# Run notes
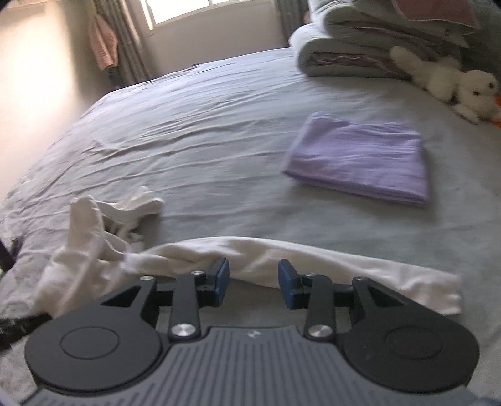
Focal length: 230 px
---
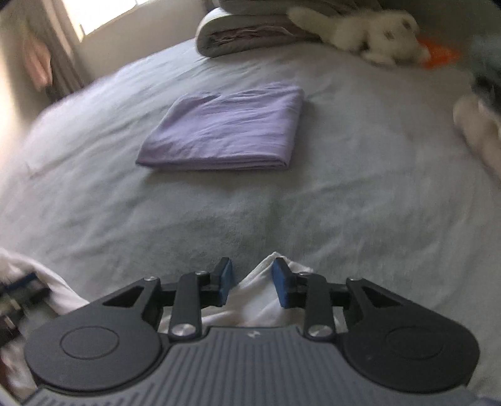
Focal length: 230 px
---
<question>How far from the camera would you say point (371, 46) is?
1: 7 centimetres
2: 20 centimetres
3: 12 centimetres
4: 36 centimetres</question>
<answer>4: 36 centimetres</answer>
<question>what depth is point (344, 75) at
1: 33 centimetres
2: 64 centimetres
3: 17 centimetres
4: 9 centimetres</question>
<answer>1: 33 centimetres</answer>
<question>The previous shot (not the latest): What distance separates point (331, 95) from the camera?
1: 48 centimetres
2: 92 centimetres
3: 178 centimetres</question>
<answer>1: 48 centimetres</answer>
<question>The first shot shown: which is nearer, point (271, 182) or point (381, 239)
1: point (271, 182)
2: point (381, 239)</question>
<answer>2: point (381, 239)</answer>
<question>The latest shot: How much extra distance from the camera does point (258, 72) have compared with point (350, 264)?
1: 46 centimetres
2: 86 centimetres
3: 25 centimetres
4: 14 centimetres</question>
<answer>3: 25 centimetres</answer>
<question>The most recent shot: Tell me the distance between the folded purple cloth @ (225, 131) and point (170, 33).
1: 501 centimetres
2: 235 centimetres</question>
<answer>2: 235 centimetres</answer>
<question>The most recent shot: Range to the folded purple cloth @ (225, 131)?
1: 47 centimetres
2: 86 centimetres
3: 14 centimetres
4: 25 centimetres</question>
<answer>4: 25 centimetres</answer>
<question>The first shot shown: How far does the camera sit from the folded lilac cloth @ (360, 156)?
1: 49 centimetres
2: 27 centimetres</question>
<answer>2: 27 centimetres</answer>
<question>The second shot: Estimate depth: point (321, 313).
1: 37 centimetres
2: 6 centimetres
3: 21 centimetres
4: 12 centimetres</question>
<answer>2: 6 centimetres</answer>
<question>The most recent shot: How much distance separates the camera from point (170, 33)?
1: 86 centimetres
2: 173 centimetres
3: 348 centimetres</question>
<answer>2: 173 centimetres</answer>
